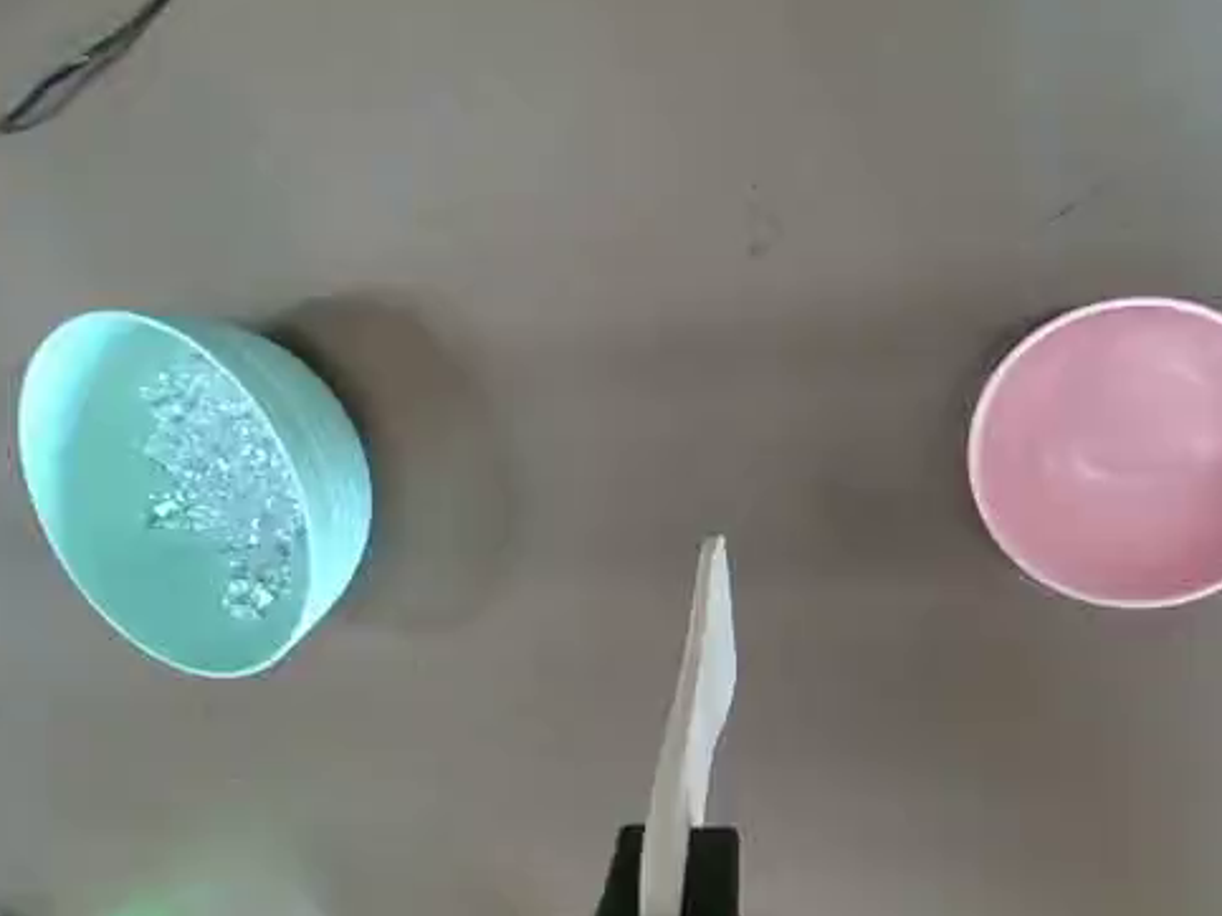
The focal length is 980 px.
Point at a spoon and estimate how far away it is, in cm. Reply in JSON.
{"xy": [691, 699], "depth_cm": 18.9}
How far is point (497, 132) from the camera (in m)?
0.469
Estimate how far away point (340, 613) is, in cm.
61.8
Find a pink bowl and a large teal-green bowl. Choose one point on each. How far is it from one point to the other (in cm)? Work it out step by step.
Pink bowl: pixel (1142, 449), depth ≈ 40.6 cm
Large teal-green bowl: pixel (193, 489), depth ≈ 56.8 cm
Gap in the image plane ≈ 48.6 cm
Depth gap = 56.8 - 40.6 = 16.2 cm
Straight-line distance = √(gap in the image plane² + depth gap²) = √(48.6² + 16.2²) = 51.2 cm
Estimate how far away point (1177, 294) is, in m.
0.388
